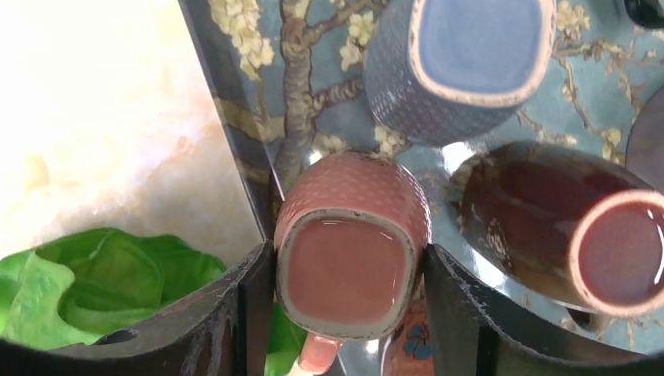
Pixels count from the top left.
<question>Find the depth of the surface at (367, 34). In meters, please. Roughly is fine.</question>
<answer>Roughly 0.21 m</answer>
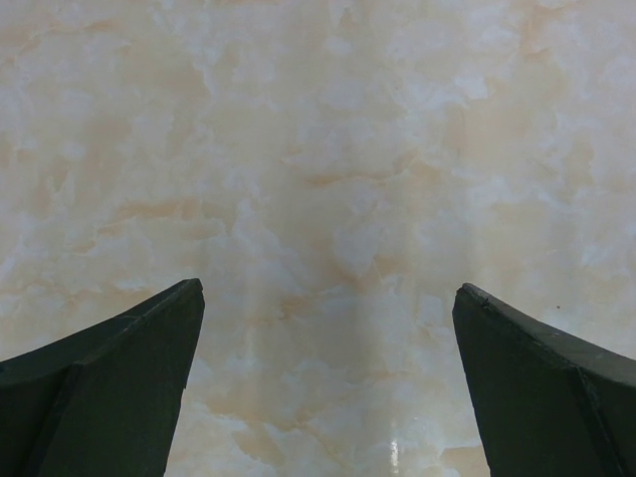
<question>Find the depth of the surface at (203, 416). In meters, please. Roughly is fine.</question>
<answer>Roughly 0.23 m</answer>
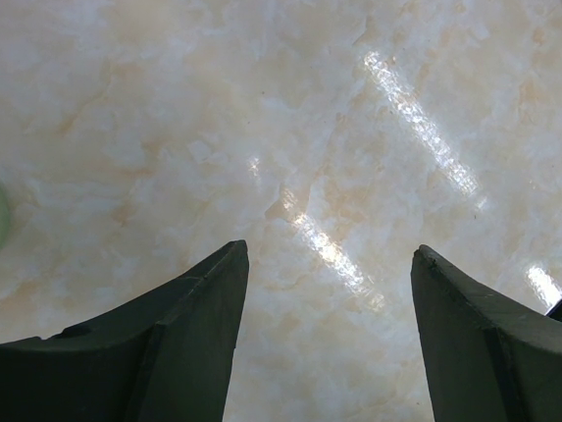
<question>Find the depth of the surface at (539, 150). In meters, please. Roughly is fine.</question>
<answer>Roughly 0.36 m</answer>
